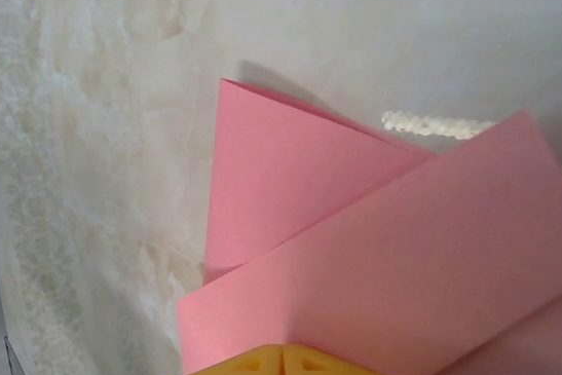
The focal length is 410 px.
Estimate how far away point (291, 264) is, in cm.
8.9
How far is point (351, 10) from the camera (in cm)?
6.8
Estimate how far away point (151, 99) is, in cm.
12.4
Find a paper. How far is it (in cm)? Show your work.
Location: (433, 263)
Opposite edges: (338, 212), (438, 370)
Apparent size = sqrt((438 - 338)^2 + (370 - 212)^2) = 187 px
True size ≈ 3.2 cm
Distance from the camera = focal length * true size / apparent size = 410 * 3.2 / 187 = 7.0 cm
